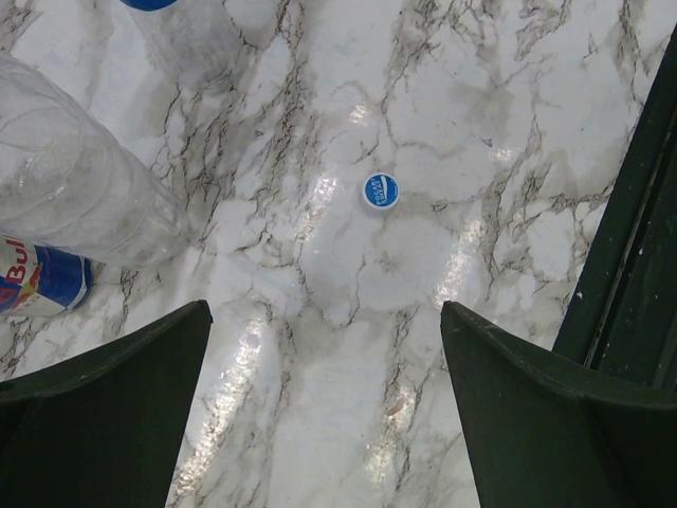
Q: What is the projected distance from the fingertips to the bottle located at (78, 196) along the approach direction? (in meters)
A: 0.048
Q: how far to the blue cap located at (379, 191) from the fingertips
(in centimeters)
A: 17.4
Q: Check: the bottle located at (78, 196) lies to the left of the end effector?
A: yes
